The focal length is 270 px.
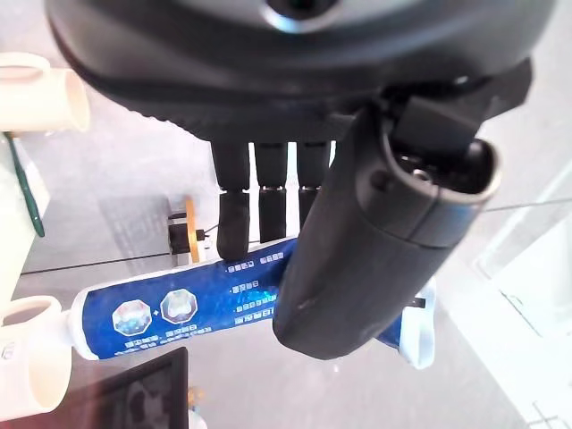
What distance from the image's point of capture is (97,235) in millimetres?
547

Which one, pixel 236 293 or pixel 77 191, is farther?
pixel 77 191

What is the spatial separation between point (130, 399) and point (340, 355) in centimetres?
59.5

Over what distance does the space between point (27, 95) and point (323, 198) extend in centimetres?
40.5

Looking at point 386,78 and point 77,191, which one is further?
point 77,191

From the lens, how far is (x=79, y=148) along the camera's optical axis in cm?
42.4

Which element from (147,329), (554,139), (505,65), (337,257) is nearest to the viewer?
(505,65)

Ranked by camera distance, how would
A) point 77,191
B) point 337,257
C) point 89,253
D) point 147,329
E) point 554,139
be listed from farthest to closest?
1. point 554,139
2. point 89,253
3. point 77,191
4. point 147,329
5. point 337,257

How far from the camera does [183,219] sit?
57.8cm

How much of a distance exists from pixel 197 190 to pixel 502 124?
773 millimetres

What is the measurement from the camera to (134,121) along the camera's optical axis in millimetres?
426

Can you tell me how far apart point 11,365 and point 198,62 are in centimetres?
15.7

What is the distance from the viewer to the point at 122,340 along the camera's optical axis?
0.357 ft

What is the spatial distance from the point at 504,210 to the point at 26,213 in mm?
1250

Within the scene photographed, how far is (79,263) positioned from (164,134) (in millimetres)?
356

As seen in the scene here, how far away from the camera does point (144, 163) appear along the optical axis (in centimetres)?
47.9

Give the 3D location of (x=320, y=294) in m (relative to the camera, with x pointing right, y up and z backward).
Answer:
(0.009, -0.019, -0.071)

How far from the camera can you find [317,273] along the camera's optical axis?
6.9 cm

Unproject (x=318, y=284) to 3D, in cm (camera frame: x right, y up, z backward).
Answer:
(0.8, -1.6, -7.0)

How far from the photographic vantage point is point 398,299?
66mm

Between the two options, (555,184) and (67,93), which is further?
(555,184)

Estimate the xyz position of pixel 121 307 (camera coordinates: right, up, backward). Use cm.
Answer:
(-6.8, -3.4, -11.0)

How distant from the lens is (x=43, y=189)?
44.7cm
